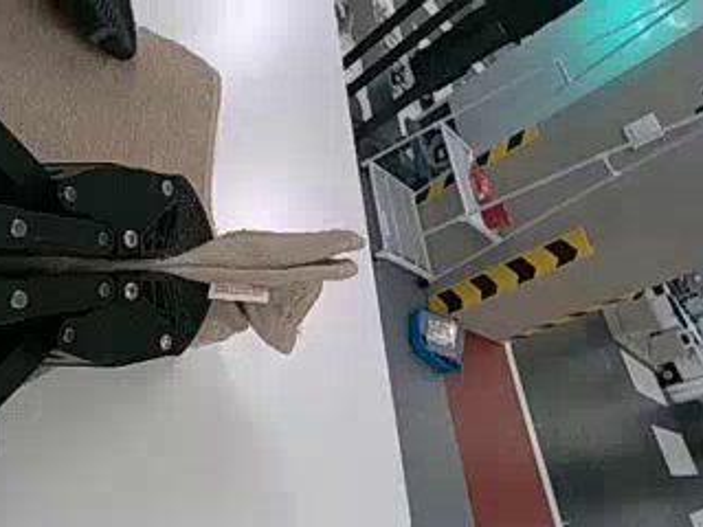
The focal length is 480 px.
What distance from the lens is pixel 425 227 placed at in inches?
99.63

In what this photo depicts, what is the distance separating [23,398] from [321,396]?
0.674 ft

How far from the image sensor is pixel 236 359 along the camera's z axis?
0.337 metres

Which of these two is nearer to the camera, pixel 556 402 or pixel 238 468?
pixel 238 468

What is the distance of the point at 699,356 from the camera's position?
748.5 cm

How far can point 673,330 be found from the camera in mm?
7139

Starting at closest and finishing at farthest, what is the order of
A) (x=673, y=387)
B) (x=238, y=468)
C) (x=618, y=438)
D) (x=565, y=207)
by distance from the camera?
(x=238, y=468) → (x=565, y=207) → (x=618, y=438) → (x=673, y=387)

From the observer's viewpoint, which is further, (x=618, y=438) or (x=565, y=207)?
(x=618, y=438)

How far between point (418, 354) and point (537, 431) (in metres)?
1.285

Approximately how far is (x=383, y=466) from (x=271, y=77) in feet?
1.364

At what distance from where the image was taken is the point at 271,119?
0.497 m

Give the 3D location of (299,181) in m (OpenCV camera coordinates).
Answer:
(-0.052, -0.084, 0.489)

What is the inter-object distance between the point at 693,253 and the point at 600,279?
0.414 metres

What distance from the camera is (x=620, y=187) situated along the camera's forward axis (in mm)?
1882

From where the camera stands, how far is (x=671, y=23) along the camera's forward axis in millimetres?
1958

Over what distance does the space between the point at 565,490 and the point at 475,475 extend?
1.070 meters

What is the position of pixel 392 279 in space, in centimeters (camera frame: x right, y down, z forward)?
(19.3, 7.7, 224.0)

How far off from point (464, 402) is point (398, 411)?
0.577m

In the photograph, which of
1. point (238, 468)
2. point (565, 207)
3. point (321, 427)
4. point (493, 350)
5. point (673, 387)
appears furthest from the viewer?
point (673, 387)

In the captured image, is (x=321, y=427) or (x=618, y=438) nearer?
(x=321, y=427)

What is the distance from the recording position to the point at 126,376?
275 millimetres

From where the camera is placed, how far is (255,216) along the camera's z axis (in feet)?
1.368

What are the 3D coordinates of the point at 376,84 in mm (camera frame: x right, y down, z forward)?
(168, -1174, 3111)
